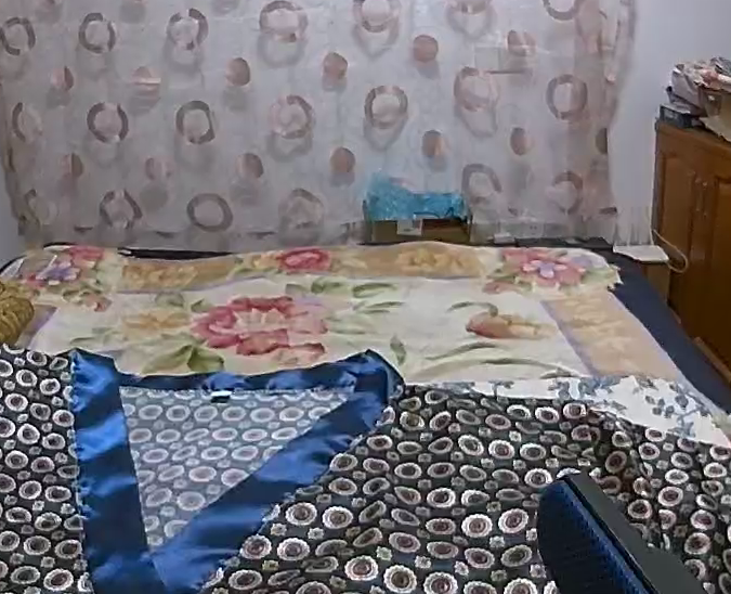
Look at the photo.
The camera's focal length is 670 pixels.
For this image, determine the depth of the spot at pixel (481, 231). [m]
About 2.19 m
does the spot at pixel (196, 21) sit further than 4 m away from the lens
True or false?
False
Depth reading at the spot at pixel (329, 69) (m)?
About 2.09 m
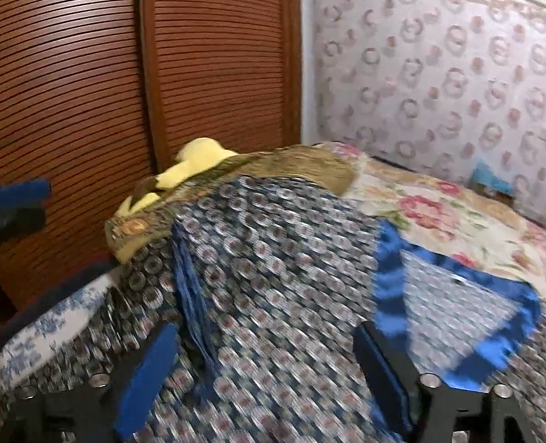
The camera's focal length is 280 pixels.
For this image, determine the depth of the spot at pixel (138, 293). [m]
About 0.21 m
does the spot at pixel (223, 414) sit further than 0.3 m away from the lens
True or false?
False
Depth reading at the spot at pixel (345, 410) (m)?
About 0.15 m
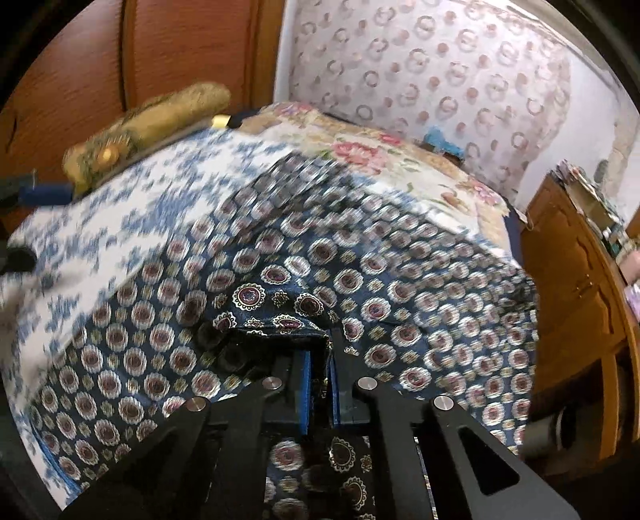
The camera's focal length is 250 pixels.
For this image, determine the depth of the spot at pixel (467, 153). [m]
About 1.44 m
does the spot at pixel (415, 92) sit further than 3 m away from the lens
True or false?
False
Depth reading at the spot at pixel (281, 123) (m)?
About 1.15 m
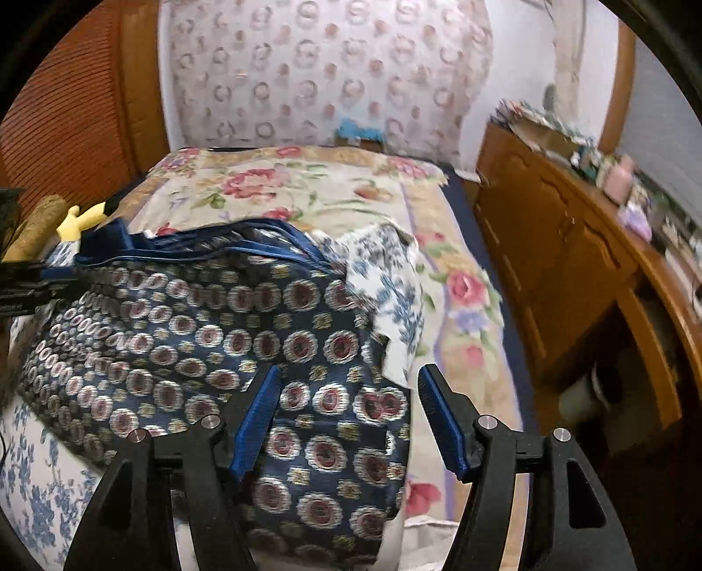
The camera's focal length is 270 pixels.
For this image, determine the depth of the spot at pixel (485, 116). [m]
About 1.40 m
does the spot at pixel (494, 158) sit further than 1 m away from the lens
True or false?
True
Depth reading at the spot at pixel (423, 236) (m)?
About 0.80 m
